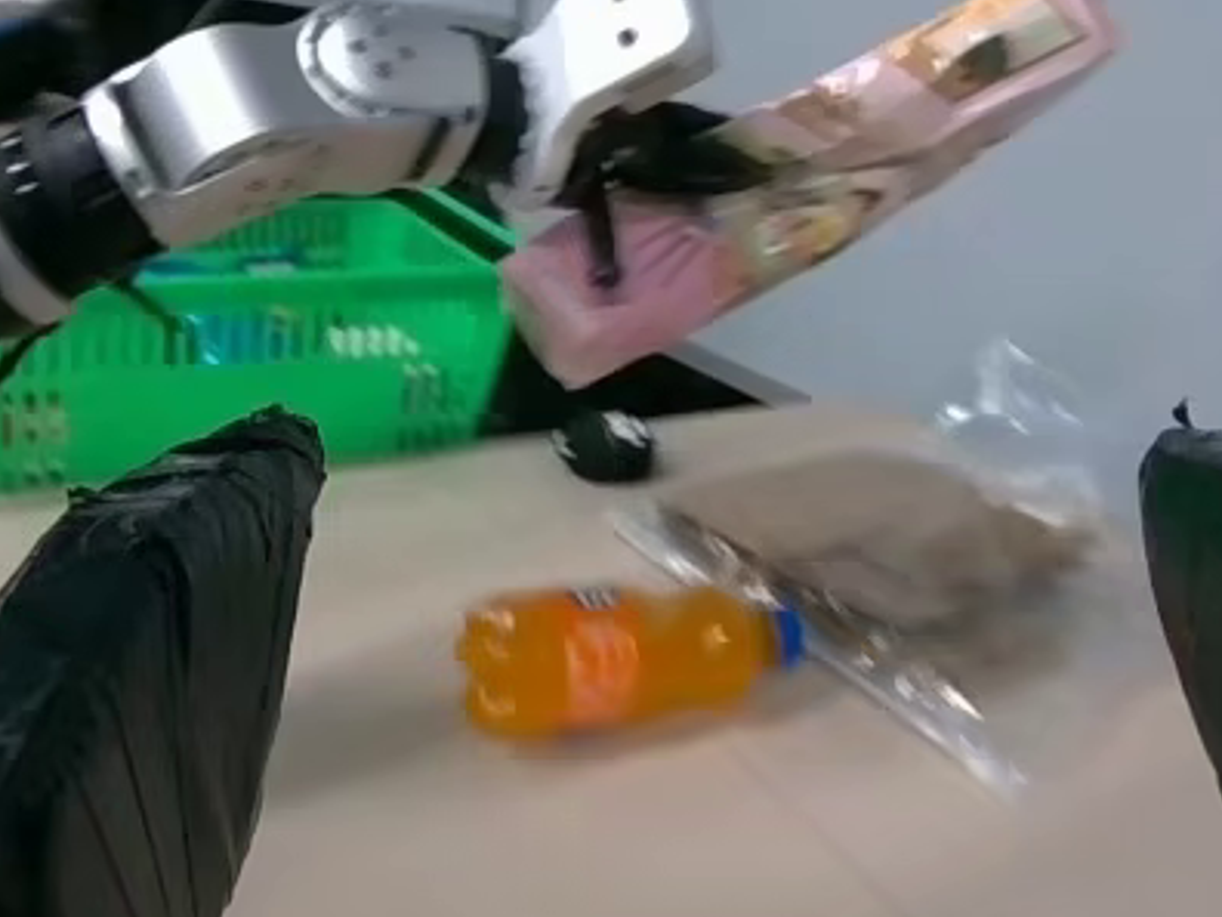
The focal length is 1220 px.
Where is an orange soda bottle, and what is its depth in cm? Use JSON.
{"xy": [563, 659], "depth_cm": 48.5}
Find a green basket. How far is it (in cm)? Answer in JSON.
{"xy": [378, 331], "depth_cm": 76.3}
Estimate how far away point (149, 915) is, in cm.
6.6
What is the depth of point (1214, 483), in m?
0.089
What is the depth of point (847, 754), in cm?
50.8
